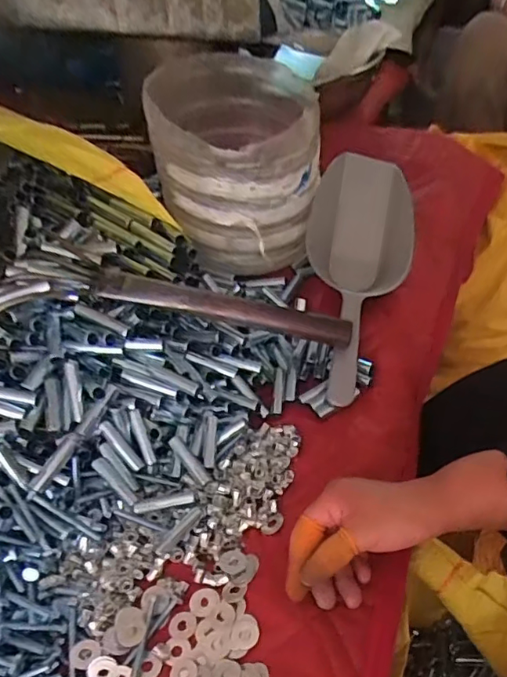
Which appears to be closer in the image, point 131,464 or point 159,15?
point 131,464

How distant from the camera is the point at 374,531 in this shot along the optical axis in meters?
0.360

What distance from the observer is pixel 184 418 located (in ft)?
1.623

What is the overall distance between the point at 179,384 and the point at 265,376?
88 millimetres

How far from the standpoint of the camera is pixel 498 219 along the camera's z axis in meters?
0.773

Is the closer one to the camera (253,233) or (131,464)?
(131,464)

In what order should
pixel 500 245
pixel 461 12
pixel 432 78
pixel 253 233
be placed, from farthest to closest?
pixel 432 78
pixel 461 12
pixel 500 245
pixel 253 233

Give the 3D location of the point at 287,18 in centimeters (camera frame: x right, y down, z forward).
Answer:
(6.1, -39.4, 84.7)

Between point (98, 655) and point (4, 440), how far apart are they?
18.1 cm

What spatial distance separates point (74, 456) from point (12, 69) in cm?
59.2

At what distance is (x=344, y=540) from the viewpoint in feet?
1.175

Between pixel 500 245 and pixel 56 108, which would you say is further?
pixel 56 108

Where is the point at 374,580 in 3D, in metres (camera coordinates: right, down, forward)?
(0.095, 0.192, 0.389)

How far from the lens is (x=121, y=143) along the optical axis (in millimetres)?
842

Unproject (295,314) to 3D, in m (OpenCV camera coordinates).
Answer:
(0.042, -0.015, 0.509)

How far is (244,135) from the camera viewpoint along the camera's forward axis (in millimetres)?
668

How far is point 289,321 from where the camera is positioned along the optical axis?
1.673ft

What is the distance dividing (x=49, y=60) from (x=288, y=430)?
601 millimetres

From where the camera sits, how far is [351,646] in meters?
0.354

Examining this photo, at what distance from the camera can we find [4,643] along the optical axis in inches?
15.52

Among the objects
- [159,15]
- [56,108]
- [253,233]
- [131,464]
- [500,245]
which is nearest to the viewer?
[131,464]

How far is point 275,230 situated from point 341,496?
296mm

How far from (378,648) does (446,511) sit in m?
0.120
